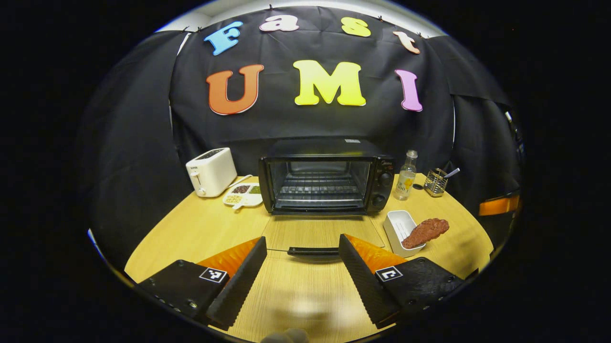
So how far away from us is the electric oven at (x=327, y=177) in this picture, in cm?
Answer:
about 52.0 centimeters
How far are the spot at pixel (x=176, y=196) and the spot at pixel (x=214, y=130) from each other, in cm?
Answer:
about 45.4 centimeters
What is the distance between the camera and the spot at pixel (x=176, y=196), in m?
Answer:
about 0.603 meters
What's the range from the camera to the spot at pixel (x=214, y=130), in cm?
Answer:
about 61.5 centimeters
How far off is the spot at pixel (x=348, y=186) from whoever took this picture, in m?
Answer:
about 0.449 meters
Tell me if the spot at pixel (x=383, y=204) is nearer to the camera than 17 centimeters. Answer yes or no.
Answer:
no
